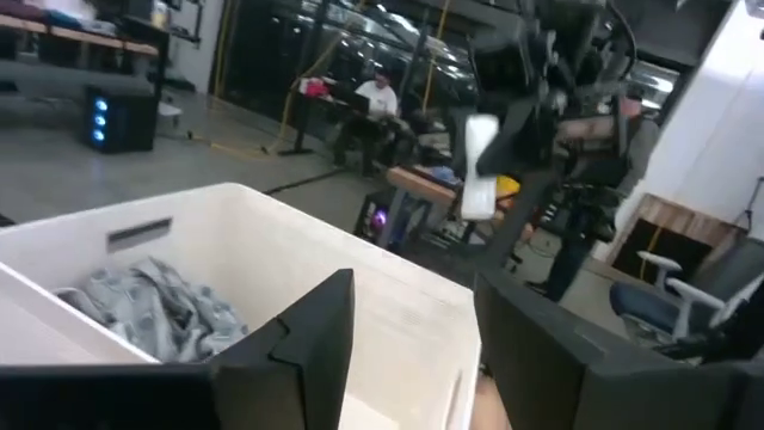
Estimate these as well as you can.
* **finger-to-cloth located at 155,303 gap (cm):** 33
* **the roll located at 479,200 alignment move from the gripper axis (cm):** 6 right, then 3 down
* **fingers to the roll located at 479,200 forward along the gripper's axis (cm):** 19
